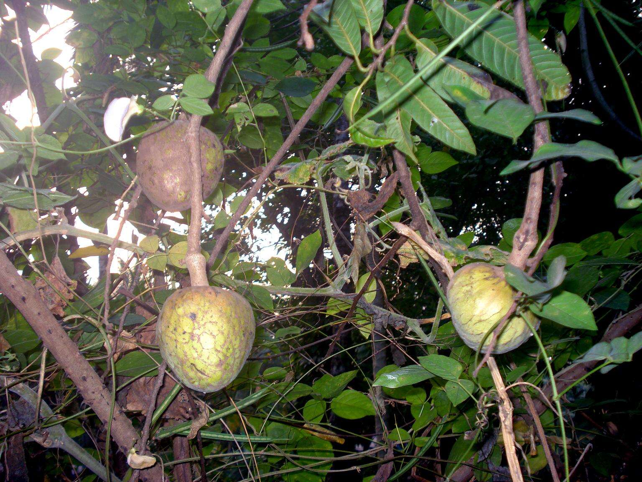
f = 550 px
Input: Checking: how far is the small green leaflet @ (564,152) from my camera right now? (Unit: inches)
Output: 14.4
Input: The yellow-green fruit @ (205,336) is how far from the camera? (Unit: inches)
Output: 18.2
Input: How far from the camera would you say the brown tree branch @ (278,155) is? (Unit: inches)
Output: 22.5
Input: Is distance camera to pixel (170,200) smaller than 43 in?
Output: yes
